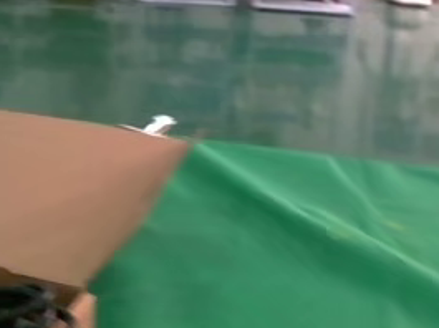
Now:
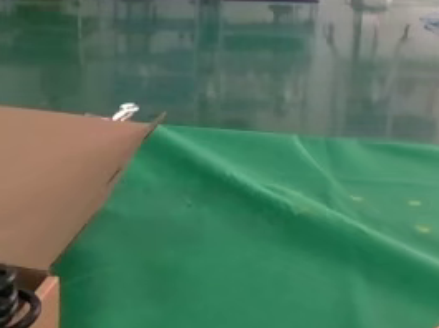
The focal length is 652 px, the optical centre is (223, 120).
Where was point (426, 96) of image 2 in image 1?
out of view
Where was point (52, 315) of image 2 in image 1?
out of view
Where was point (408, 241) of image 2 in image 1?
out of view
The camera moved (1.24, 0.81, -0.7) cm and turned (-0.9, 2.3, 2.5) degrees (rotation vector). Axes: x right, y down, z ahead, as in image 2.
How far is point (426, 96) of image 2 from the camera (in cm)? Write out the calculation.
Match in image 1: out of view, so can't triangulate
Depth by eye ≈ 299.8 cm
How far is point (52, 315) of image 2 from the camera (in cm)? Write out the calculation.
Match in image 1: out of view, so can't triangulate
Depth by eye ≈ 42.6 cm
